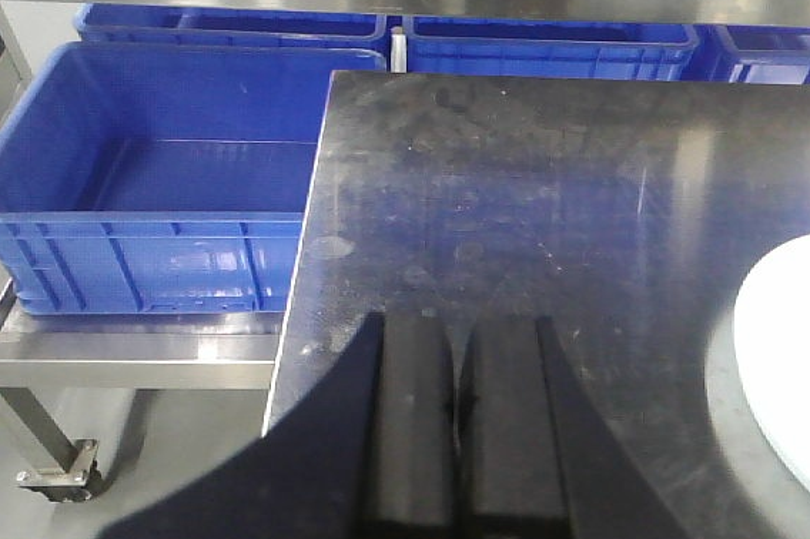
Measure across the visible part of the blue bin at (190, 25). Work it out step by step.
Physical size ~ 41.1 cm
Opposite edges: (76, 19), (388, 36)
Size in the image = sqrt((388 - 76)**2 + (36 - 19)**2) = 312 px
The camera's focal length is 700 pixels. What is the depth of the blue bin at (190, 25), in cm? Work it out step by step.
Distance = focal length * physical size / size in the image = 700 * 41.1 / 312 = 92.2 cm
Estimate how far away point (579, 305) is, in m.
0.358
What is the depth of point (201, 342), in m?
0.794
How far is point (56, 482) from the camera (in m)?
1.008
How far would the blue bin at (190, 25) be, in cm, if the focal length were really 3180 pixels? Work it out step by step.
Distance = focal length * physical size / size in the image = 3180 * 41.1 / 312 = 418.9 cm
